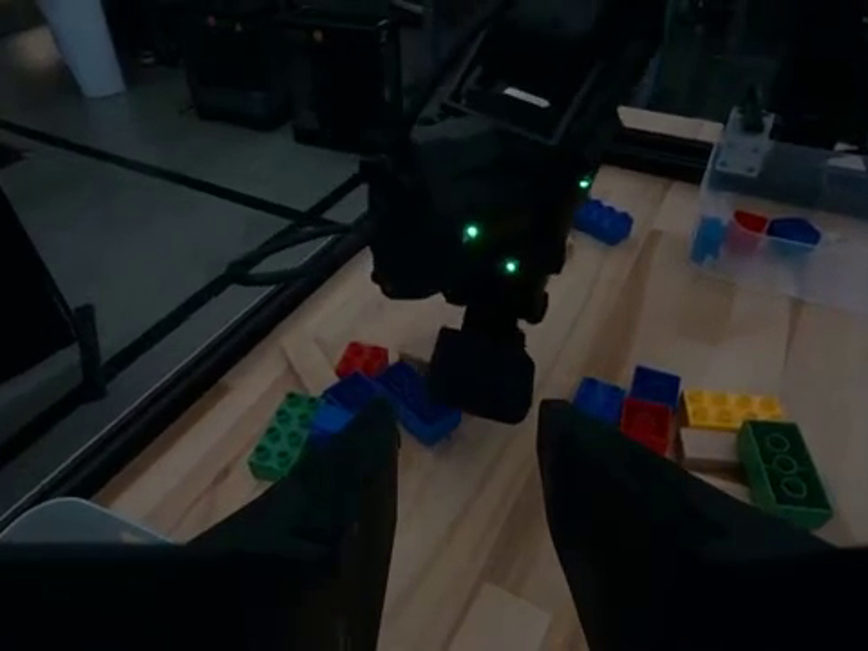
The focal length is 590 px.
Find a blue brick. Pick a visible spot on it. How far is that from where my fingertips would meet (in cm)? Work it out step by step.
Where the fingertips would meet: at (476, 433), depth ≈ 11.0 cm
Blue brick: at (427, 418), depth ≈ 40.0 cm
Ahead = object depth - fingertip depth = 40.0 - 11.0 = 29.0 cm
Right of the fingertips ≈ -0.6 cm
Down from the fingertips ≈ 4.1 cm
Distance = √(ahead² + right² + down²) = √(29.0² + (-0.6)² + 4.1²) = 29.3 cm
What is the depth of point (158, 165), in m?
2.595
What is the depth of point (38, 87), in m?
3.371
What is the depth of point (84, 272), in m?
2.025
